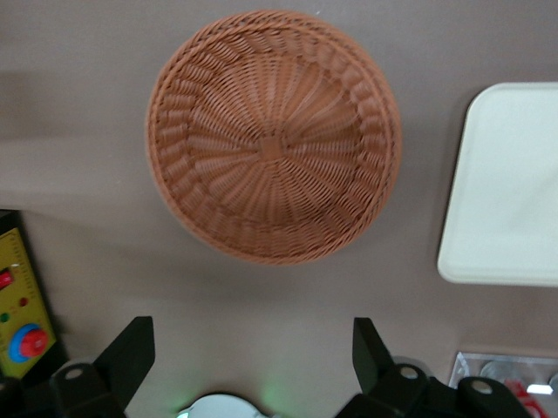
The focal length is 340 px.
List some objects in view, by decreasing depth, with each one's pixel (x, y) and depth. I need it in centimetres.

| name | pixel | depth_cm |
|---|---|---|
| yellow control box | [27, 333] | 52.8 |
| white plastic tray | [501, 225] | 45.1 |
| brown wicker basket | [274, 137] | 41.5 |

